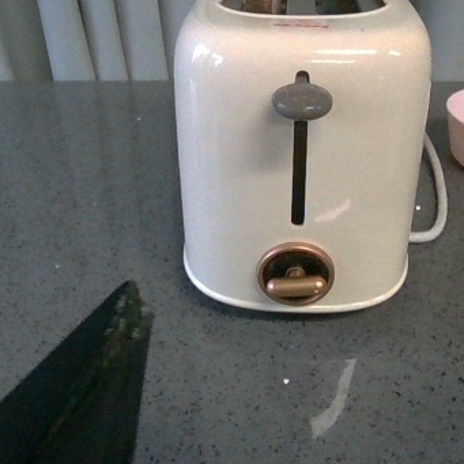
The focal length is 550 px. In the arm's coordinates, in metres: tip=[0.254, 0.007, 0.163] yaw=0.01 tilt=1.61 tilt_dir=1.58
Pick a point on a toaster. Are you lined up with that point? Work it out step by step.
Toaster: at (302, 102)
Spot straight below the gripper: below the image
Error right in the image ≈ 0.009 m
Error up in the image ≈ 0.112 m
Image right, in the arm's axes = (cos(yaw), sin(yaw)) = (cos(0.01), sin(0.01)) = (1.000, 0.010)
Image up, in the arm's axes = (-sin(yaw), cos(yaw)) = (-0.010, 1.000)
Move = error right · image right + error up · image up = 0.009 · (1.000, 0.010) + 0.112 · (-0.010, 1.000) = (0.008, 0.112) m
Target = tip + move = (0.254, 0.007) + (0.008, 0.112) = (0.262, 0.119) m
Distance to move = √(0.008² + 0.112²) = 0.112 m
Lined up (within 0.02 m)? 0.112 ≥ 0.02, so no
